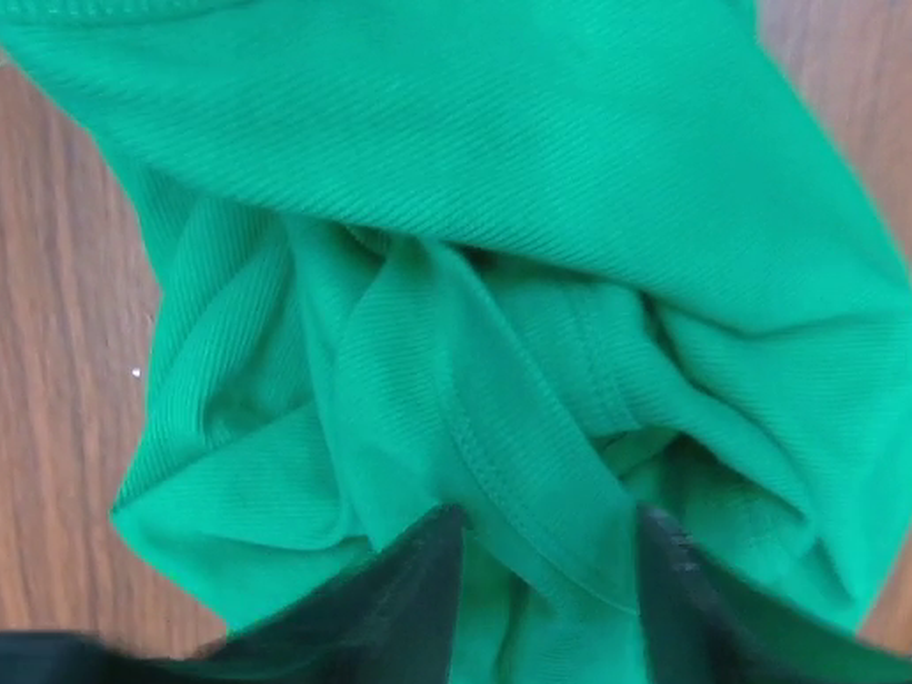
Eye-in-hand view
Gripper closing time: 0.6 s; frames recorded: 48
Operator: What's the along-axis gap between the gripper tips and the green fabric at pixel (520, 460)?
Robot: Roughly 9 millimeters.
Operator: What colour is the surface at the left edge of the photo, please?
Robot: The surface there is brown.
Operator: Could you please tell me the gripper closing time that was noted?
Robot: 0.6 s
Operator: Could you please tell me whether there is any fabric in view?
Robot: Yes, there is a crumpled piece of fabric in view.
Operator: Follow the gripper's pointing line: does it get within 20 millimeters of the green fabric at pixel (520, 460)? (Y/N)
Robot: Y.
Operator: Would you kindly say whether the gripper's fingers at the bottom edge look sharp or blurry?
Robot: The gripper's fingers look blurry.
